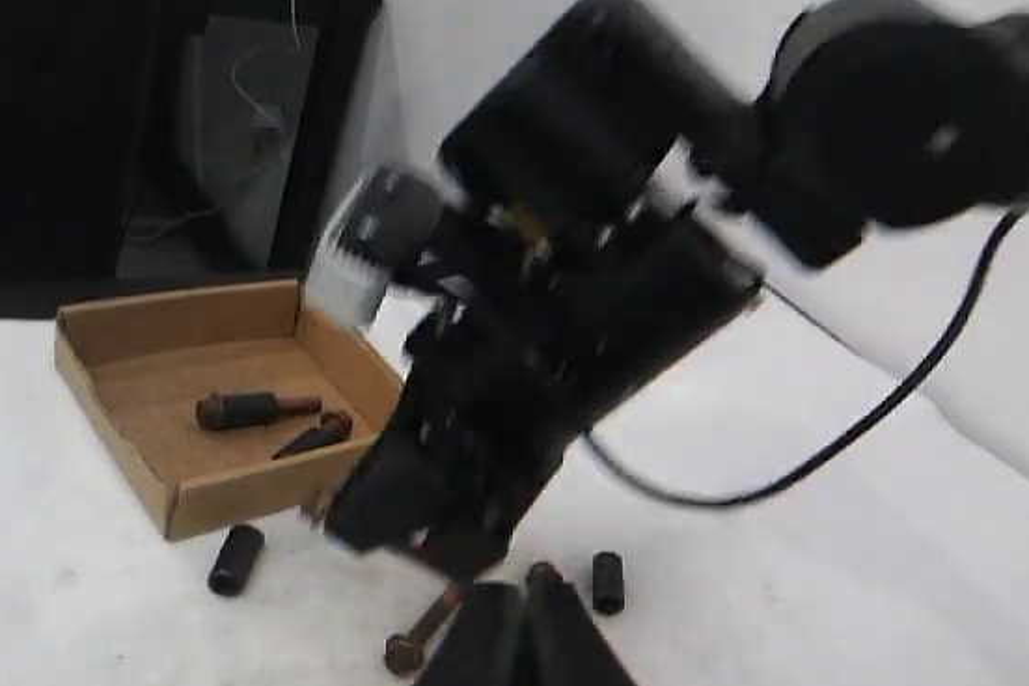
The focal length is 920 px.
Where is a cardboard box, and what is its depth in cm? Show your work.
Position in the image: (137, 356)
Edges: (97, 430), (378, 357)
Span in pixels = sqrt((378 - 97)^2 + (430 - 357)^2) = 290 px
True span ≈ 16.6 cm
Distance = focal length * true span / span in pixels = 920 * 16.6 / 290 = 52.7 cm
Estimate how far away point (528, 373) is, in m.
0.299
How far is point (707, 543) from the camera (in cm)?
58.2
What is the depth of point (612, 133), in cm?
28.8
